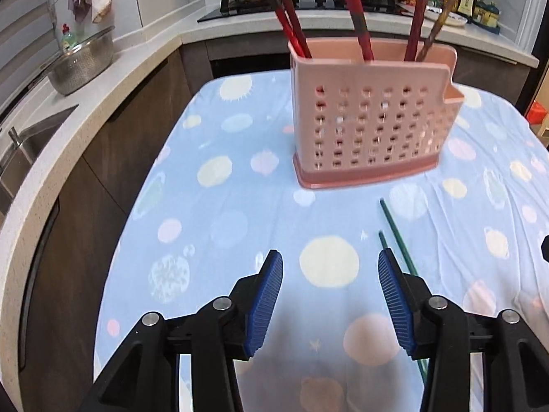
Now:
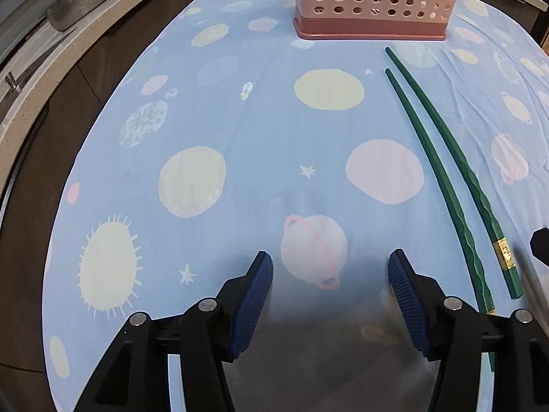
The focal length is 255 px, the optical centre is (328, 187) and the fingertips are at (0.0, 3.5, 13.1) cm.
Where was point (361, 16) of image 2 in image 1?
[358, 167]
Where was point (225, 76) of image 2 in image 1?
[237, 239]
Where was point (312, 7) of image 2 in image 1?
[312, 162]
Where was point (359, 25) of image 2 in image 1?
[356, 174]
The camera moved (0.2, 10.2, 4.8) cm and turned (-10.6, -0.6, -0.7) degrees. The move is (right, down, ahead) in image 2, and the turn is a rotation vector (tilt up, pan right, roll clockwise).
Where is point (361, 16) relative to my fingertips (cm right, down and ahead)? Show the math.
In image 1: (358, 167)
Lens distortion: too large to triangulate
Estimated depth ≈ 21.3 cm
Right of the camera ≈ 3.2 cm
Down from the camera ≈ -17.2 cm
Offset = (right, down, depth) - fingertips = (3.2, -17.2, 21.3) - (0.0, 3.5, 13.1) = (3.2, -20.7, 8.2) cm
Between the fingers? no
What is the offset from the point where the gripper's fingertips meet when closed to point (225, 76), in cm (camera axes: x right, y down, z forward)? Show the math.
In image 1: (237, 239)
Lens distortion: too large to triangulate
Estimated depth ≈ 19.4 cm
Right of the camera ≈ -9.0 cm
Down from the camera ≈ -9.7 cm
Offset = (right, down, depth) - fingertips = (-9.0, -9.7, 19.4) - (0.0, 3.5, 13.1) = (-9.0, -13.2, 6.3) cm
Between the fingers? no
